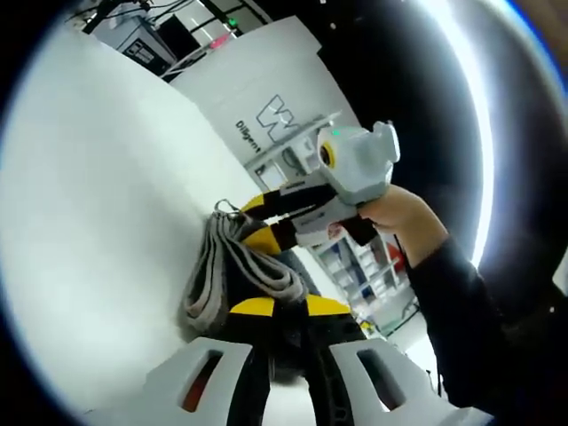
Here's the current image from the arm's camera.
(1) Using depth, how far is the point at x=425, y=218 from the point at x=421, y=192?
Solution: 3.30 metres
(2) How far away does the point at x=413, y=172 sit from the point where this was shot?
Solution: 2.58 metres
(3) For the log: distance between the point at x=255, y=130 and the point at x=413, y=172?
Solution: 2.65 metres
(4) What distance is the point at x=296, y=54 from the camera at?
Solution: 2.19 metres
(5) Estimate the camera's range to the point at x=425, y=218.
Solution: 0.20 metres
